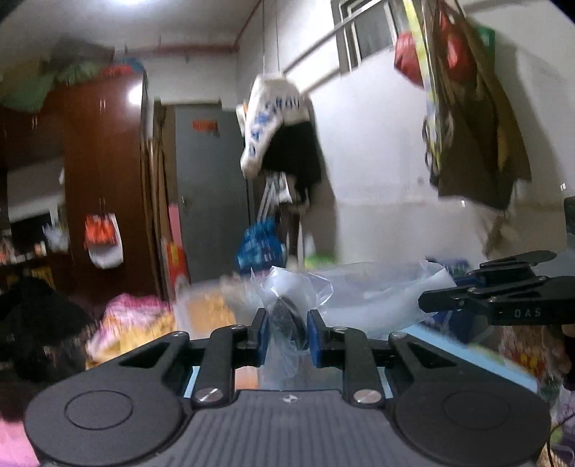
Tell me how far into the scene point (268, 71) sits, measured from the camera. About 1.882 metres.
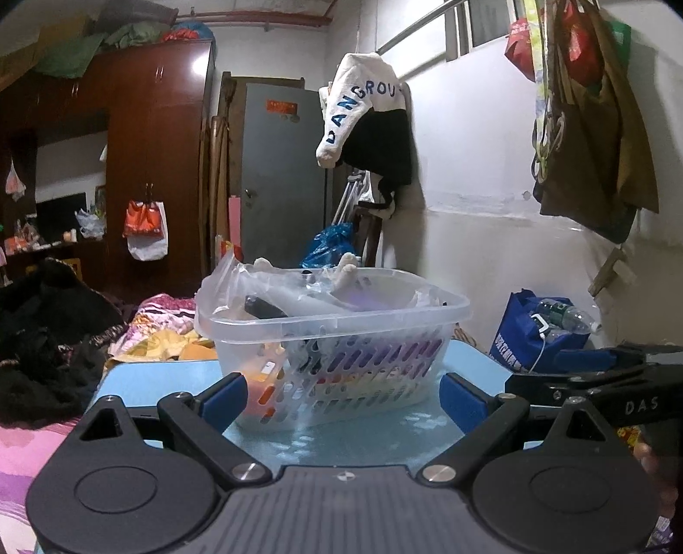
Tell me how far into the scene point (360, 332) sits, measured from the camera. About 0.274 metres.
